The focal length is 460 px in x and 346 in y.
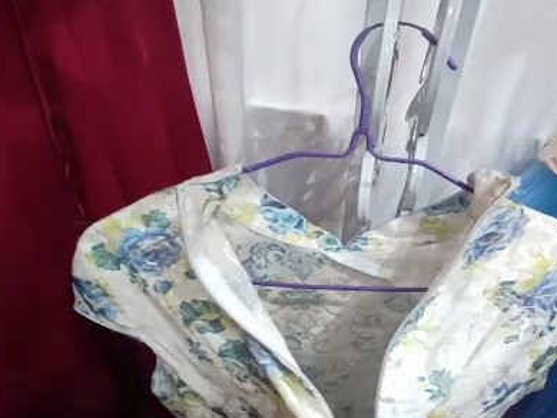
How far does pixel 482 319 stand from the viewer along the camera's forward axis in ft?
0.839

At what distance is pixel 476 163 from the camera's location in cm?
57.1

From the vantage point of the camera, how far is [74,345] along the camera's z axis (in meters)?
0.593

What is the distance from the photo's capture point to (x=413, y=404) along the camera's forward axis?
0.240 metres

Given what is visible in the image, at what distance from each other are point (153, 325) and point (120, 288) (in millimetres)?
43

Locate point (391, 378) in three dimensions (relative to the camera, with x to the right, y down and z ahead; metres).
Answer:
(0.064, 0.130, 0.244)

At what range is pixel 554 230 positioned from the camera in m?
0.275

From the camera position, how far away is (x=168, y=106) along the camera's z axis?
21.27 inches

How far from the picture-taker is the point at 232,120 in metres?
0.602

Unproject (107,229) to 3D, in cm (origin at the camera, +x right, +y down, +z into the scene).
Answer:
(-11.4, 2.1, 34.3)

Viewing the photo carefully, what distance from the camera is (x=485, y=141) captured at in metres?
0.554

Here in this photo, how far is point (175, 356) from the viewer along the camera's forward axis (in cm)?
34.6

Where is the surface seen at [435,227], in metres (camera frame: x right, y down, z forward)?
(0.113, 0.017, 0.319)
